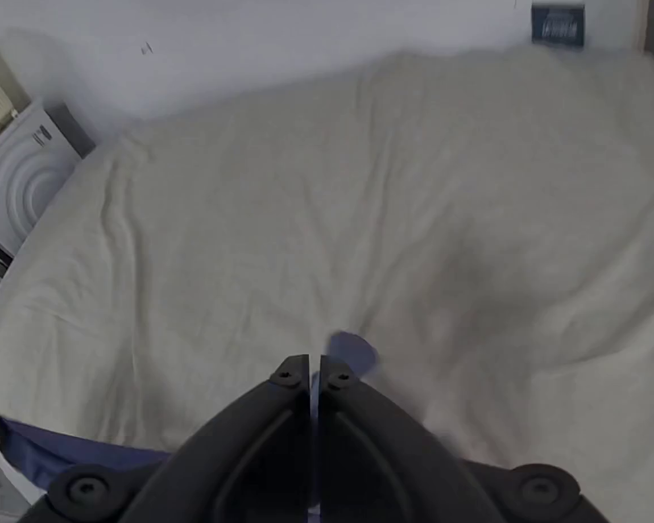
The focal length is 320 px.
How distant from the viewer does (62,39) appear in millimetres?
763

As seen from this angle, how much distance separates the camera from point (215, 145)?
28.22 inches

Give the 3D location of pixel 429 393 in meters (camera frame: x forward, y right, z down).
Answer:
(0.307, 0.104, 0.137)

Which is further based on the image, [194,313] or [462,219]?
[194,313]

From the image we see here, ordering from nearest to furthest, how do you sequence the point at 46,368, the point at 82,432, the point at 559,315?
the point at 559,315 < the point at 82,432 < the point at 46,368

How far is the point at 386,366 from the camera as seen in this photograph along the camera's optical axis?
1.101 ft

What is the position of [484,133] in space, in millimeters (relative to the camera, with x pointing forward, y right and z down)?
(479, 271, -210)

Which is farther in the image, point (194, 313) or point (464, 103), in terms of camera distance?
point (464, 103)

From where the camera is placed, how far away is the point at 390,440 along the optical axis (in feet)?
0.22

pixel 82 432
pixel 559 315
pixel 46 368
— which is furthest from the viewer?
pixel 46 368

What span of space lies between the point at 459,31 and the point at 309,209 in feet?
2.23

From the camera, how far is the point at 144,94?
38.64 inches

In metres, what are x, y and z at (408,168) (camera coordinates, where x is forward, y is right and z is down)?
(0.483, 0.130, -0.143)

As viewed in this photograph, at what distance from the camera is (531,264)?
0.34 meters

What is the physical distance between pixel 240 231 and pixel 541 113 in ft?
1.91

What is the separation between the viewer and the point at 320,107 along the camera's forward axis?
2.222 ft

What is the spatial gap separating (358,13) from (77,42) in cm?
107.2

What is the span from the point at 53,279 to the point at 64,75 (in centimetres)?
99.4

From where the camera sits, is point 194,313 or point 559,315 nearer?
point 559,315

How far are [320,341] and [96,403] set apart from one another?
14.83 inches

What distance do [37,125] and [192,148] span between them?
2.950 feet

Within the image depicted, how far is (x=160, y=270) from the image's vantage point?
0.51 m

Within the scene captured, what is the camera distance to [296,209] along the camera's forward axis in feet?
1.66
